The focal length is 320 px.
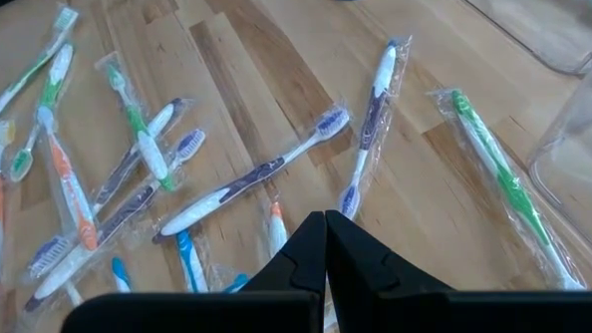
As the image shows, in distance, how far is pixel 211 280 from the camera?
23.5cm

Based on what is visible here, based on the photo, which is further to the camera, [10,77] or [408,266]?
[10,77]

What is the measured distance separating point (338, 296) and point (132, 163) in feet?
0.84

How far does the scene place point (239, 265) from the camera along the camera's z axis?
237mm

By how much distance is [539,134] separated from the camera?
0.24 m

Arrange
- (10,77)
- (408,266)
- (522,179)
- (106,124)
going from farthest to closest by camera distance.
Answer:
(10,77)
(106,124)
(522,179)
(408,266)

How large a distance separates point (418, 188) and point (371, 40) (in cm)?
15.7

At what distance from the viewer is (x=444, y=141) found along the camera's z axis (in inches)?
9.93

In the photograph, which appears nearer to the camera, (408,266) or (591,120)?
(408,266)

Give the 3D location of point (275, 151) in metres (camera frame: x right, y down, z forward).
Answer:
(-0.017, -0.013, 0.275)

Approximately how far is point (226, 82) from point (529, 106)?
0.27m

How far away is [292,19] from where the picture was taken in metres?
0.34

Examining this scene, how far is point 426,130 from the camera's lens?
26.0 cm

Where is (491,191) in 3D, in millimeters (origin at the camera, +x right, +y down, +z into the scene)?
(140, 18, 229)

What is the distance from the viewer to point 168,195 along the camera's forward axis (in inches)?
10.63

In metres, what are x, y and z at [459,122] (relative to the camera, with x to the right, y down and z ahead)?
(0.131, -0.035, 0.256)

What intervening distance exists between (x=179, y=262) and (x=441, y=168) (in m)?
0.21

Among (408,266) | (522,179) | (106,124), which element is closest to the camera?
(408,266)

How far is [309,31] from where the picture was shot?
331mm

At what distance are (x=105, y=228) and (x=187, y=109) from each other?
12.8cm

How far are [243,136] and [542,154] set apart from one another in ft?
0.77

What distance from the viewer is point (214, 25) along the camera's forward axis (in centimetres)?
36.0

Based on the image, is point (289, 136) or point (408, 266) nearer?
point (408, 266)
